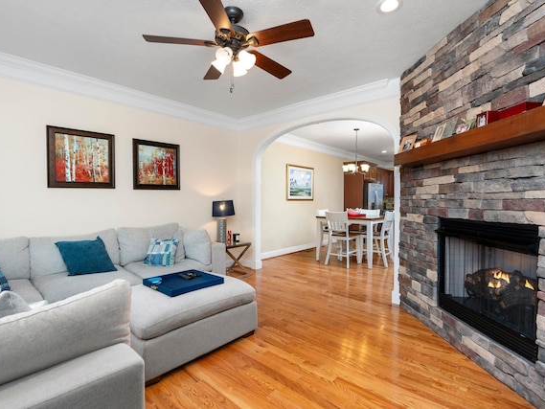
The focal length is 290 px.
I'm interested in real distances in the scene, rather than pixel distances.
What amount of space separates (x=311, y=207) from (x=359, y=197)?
1.52 meters

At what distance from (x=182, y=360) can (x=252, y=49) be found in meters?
2.55

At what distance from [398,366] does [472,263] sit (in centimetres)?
103

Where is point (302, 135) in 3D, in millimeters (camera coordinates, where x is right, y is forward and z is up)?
(637, 6101, 1460)

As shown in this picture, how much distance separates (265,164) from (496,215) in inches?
168

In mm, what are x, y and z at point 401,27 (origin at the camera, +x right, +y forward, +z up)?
(1057, 2325, 1444)

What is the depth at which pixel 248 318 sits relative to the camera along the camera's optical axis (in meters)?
2.54

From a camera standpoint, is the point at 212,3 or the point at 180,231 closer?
the point at 212,3

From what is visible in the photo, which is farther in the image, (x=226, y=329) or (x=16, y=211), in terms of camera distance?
(x=16, y=211)

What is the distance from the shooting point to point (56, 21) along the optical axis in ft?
7.67

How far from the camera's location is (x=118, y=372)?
1080 mm

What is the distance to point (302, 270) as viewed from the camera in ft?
16.0

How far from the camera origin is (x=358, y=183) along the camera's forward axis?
25.1ft

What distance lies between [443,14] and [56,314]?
9.80 ft

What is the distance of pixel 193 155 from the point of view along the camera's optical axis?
14.8ft

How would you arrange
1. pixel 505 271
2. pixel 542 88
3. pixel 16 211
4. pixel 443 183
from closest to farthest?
pixel 542 88 → pixel 505 271 → pixel 443 183 → pixel 16 211

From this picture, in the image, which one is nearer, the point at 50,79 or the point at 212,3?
the point at 212,3

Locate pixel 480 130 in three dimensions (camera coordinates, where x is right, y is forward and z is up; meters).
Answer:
(1.33, 1.81, 0.47)

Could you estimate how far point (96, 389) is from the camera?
3.40 feet

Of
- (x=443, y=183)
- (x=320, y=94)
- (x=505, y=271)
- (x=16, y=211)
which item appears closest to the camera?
(x=505, y=271)

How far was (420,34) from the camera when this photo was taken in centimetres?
241

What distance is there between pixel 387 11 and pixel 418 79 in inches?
38.2

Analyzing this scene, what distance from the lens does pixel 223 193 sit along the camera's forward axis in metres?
4.97
